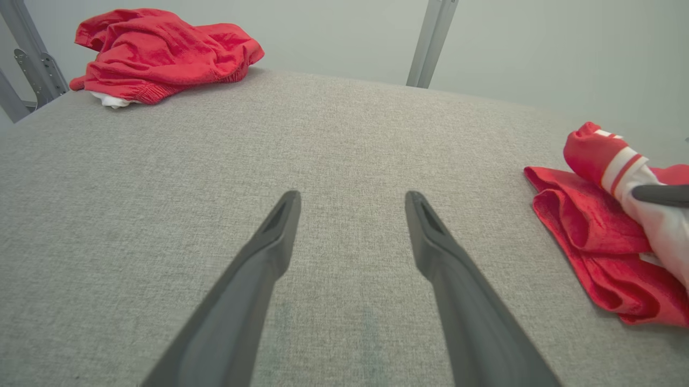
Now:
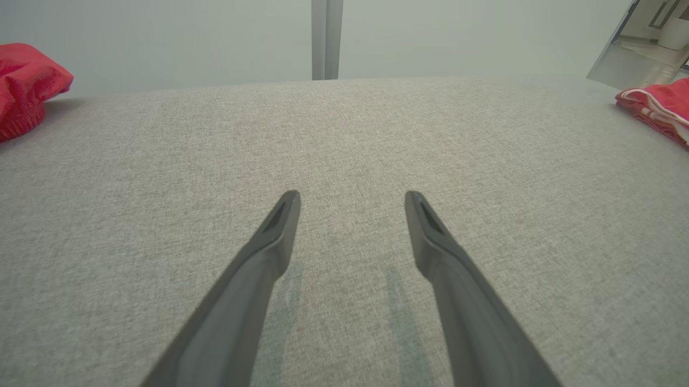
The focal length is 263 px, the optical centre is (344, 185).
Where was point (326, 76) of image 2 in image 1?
[418, 84]
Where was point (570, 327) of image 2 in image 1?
[561, 260]
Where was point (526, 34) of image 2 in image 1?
[624, 82]
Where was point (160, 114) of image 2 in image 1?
[315, 88]
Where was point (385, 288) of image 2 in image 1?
[449, 206]
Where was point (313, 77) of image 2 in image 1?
[407, 83]
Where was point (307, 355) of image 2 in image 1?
[402, 218]
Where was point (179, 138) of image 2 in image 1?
[330, 104]
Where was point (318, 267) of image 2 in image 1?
[412, 186]
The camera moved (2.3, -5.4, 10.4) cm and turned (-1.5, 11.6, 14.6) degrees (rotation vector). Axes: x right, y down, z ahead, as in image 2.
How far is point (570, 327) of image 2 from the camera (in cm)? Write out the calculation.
Same point in image 1: (561, 260)
Lens distortion: too large to triangulate
Estimated depth ≈ 11.9 cm
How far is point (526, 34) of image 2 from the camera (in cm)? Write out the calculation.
Same point in image 1: (624, 82)
Lens distortion: too large to triangulate
Estimated depth ≈ 74.7 cm
